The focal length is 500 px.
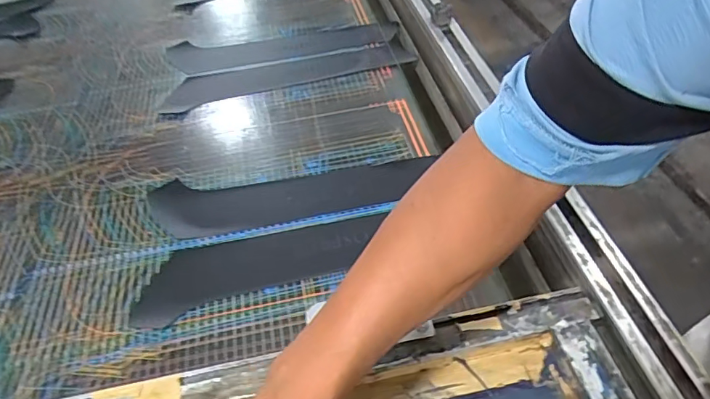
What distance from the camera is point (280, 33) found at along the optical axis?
3.114 ft

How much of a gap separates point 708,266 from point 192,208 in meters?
1.499

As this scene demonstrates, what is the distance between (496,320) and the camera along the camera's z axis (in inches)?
19.29

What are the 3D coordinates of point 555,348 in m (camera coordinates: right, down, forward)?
(0.193, 0.144, 0.477)

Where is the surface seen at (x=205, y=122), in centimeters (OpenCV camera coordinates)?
(-23.5, -12.0, 77.9)

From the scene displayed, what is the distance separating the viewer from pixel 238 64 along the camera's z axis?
0.889 m

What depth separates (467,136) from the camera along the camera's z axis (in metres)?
0.326

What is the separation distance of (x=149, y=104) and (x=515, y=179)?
69.4 cm

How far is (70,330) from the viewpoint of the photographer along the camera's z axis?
54.4 cm

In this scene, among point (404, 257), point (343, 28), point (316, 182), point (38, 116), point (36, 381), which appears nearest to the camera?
point (404, 257)

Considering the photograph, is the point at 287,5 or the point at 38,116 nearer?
the point at 38,116

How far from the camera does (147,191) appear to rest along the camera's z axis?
2.218ft

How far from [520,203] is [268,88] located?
608 millimetres

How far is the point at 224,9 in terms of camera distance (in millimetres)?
1040

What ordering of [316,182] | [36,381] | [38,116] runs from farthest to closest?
[38,116] → [316,182] → [36,381]

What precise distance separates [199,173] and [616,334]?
0.546m

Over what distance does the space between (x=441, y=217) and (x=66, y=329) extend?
1.504ft

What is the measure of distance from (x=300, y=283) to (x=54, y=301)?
0.284 meters

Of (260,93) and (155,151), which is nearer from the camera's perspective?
(155,151)

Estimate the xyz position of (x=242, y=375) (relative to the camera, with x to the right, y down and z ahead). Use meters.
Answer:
(-0.106, 0.166, 0.468)

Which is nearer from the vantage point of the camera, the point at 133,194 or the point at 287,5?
the point at 133,194

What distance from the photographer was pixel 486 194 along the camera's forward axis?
1.007 ft

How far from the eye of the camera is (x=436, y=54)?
87.1 centimetres
